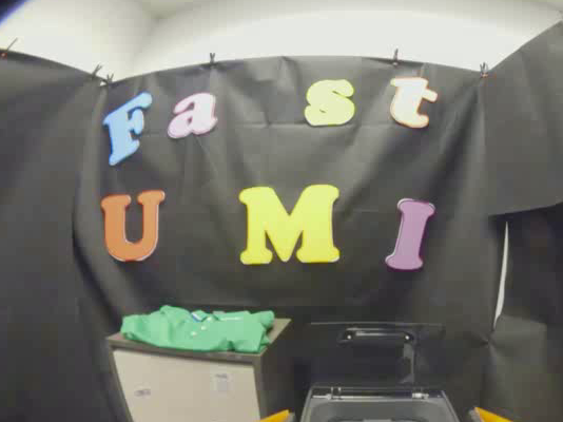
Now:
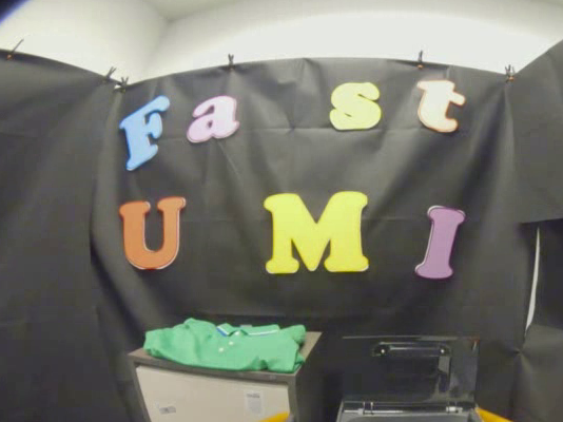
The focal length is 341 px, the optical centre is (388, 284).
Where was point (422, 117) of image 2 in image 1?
[394, 113]
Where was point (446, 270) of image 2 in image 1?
[416, 261]
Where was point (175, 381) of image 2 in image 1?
[148, 363]
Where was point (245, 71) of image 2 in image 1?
[225, 68]
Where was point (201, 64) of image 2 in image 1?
[184, 62]
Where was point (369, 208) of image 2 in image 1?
[341, 201]
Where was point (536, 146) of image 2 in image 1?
[505, 140]
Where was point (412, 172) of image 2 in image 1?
[384, 166]
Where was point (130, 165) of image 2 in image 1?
[112, 160]
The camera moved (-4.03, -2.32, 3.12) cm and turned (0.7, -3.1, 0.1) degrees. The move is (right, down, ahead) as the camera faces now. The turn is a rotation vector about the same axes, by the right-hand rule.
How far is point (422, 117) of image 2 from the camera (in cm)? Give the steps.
In image 1: (394, 113)
Lens distortion: too large to triangulate
Depth ≈ 110.2 cm
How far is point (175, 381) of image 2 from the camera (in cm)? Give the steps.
In image 1: (148, 363)
Lens distortion: too large to triangulate
Depth ≈ 56.2 cm
